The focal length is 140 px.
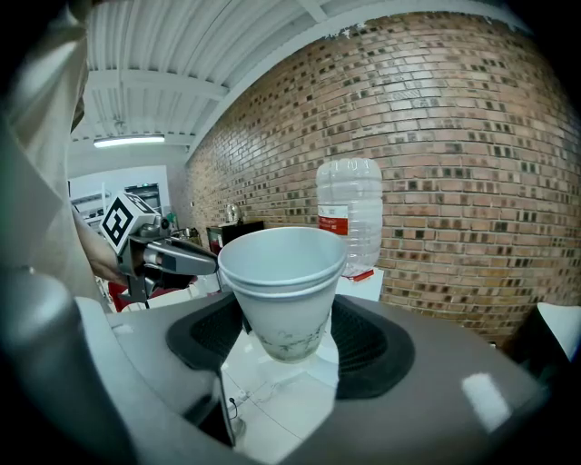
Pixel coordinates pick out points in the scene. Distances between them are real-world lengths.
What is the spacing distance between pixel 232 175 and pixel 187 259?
1521mm

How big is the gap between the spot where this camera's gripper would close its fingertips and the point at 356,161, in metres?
0.438

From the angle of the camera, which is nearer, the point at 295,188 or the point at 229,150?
the point at 295,188

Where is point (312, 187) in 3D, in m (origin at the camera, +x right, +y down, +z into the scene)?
(0.165, -0.269, 0.879)

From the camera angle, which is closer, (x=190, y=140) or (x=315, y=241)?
(x=315, y=241)

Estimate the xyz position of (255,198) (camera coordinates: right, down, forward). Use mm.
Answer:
(-305, -284, 1275)

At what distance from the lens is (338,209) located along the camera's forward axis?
16.79 inches

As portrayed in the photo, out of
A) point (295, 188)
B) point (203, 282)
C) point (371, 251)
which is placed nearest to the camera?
point (371, 251)

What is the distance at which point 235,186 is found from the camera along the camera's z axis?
4.792 feet

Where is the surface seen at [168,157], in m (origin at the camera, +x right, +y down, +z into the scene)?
(-2.755, -1.636, 2.376)

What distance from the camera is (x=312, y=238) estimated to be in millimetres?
96

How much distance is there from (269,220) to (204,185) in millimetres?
1653

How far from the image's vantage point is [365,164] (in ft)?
1.229

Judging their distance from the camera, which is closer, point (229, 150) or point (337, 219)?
point (337, 219)

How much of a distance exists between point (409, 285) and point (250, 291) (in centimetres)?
94.3

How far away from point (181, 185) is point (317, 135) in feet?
14.229

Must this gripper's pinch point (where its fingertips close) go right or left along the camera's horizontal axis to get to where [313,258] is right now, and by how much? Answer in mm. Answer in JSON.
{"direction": "right", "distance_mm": 25}

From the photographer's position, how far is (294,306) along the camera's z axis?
57 mm

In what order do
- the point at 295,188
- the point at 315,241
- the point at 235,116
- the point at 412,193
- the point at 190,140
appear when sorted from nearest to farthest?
1. the point at 315,241
2. the point at 412,193
3. the point at 295,188
4. the point at 235,116
5. the point at 190,140

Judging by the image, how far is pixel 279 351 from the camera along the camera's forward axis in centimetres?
7.8

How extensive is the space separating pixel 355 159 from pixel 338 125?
49.1 cm

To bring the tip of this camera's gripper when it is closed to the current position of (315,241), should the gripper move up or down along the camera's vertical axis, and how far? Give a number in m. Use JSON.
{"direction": "up", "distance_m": 0.044}

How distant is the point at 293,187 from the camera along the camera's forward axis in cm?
97.4

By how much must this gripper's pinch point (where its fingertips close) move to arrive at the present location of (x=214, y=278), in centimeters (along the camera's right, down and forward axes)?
(-84.2, 53.0, 133.7)

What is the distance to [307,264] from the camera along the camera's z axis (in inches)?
3.85

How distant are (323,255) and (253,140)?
54.05 inches

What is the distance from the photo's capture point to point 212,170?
5.828 feet
